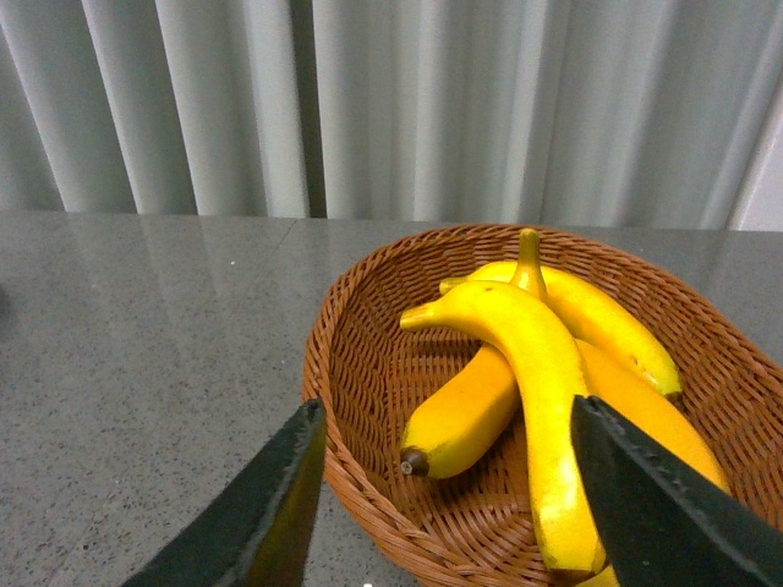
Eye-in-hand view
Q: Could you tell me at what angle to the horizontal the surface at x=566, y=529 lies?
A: approximately 38 degrees
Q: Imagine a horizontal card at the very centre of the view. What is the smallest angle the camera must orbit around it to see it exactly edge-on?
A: approximately 29 degrees
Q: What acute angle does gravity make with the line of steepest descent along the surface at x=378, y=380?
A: approximately 40 degrees
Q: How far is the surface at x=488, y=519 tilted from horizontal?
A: approximately 2 degrees
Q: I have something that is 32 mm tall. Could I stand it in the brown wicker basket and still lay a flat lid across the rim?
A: yep
